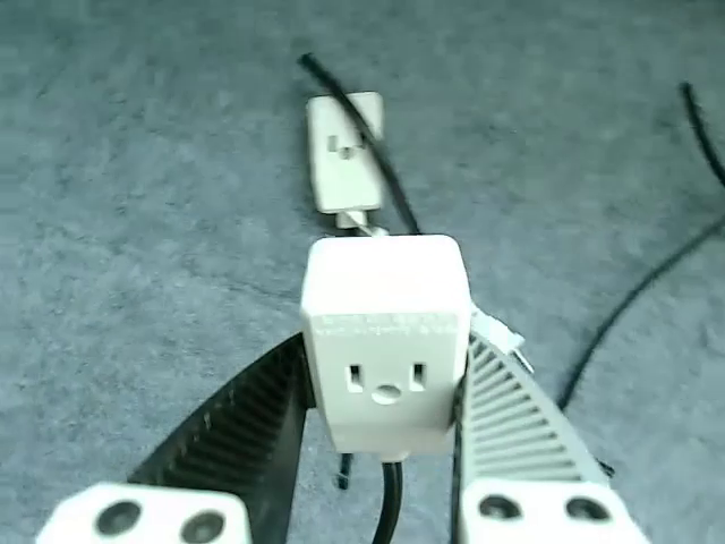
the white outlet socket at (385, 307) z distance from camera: 4.0 in
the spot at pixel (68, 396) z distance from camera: 9.8 in
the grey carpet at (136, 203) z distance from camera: 9.4 in
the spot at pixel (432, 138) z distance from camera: 9.1 in
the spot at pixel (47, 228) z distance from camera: 9.5 in
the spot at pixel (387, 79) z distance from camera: 9.1 in
